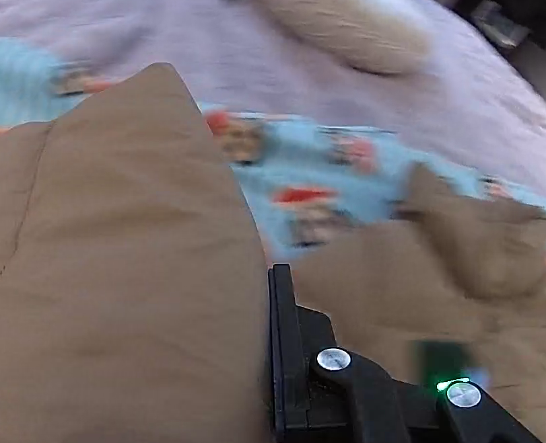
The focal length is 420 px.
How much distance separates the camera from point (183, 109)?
About 14.7 centimeters
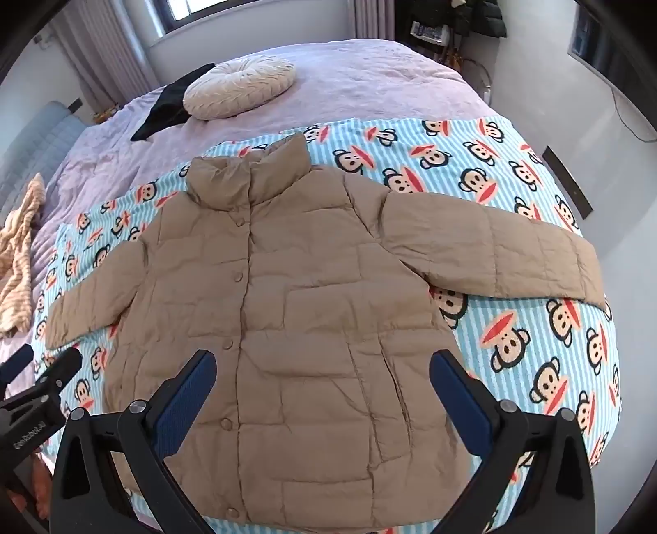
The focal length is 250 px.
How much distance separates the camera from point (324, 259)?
About 34.5 centimeters
